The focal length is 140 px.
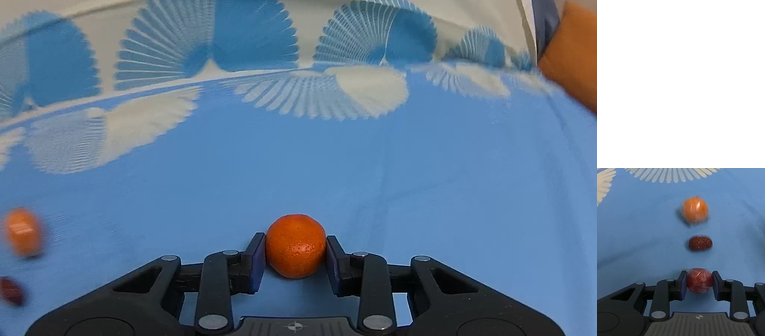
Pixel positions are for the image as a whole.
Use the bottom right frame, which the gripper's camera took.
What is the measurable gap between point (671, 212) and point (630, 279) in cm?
12.2

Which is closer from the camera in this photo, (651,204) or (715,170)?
(651,204)

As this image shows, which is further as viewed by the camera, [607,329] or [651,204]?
[651,204]

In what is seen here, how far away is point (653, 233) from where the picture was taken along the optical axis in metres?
0.209

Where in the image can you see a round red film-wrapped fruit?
(699, 280)

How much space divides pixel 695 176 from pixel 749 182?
11.5 cm

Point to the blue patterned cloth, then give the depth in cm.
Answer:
(629,227), 21.6 cm

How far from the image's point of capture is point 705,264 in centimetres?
18.4

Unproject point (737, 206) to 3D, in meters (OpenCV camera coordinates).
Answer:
(0.096, -0.079, 0.217)

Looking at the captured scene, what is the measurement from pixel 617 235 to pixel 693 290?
15.5 centimetres

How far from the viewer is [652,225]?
0.214 metres

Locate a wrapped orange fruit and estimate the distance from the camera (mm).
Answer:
[694, 212], 186 mm

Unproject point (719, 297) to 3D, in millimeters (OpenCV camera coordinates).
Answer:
(28, 35, 98)

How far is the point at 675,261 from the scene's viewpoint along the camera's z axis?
189 millimetres

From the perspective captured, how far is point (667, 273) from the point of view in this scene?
183mm

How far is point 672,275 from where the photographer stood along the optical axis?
182 mm

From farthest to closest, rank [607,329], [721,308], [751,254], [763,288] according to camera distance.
[751,254]
[721,308]
[763,288]
[607,329]

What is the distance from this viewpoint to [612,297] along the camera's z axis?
76mm

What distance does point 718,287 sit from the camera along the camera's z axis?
10.2cm

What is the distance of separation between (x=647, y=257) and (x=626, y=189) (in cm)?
16.0
